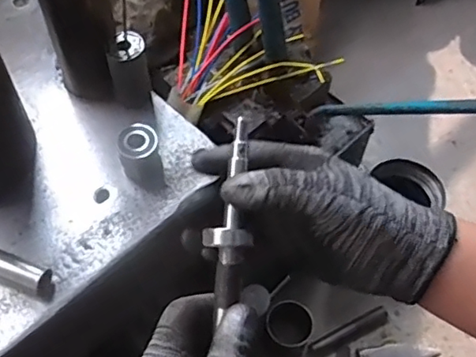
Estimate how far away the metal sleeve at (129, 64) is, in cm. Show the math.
Edge pixels: (122, 31), (133, 108)
Real size ~ 7.8 cm
Size in the image = sqrt((133 - 122)**2 + (108 - 31)**2) = 78 px
Focal length ~ 560 px
Depth = focal length * real size / size in the image = 560 * 7.8 / 78 = 56.0 cm
